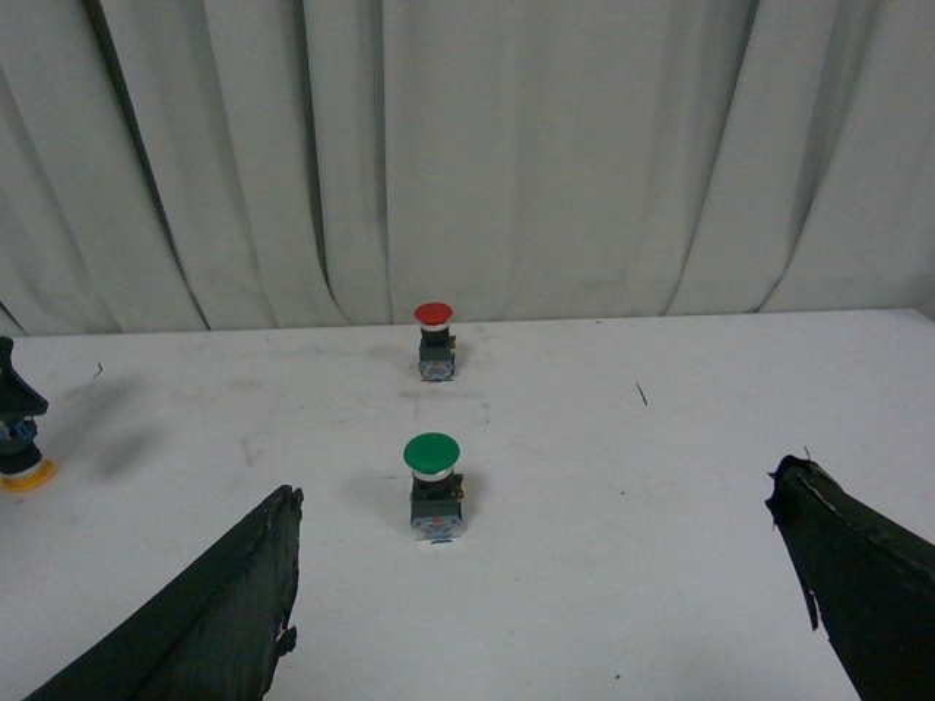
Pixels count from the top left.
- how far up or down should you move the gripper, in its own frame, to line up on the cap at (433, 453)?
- down: 0.180 meters
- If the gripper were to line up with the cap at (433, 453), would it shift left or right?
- left
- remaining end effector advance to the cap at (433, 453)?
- 0.228 meters
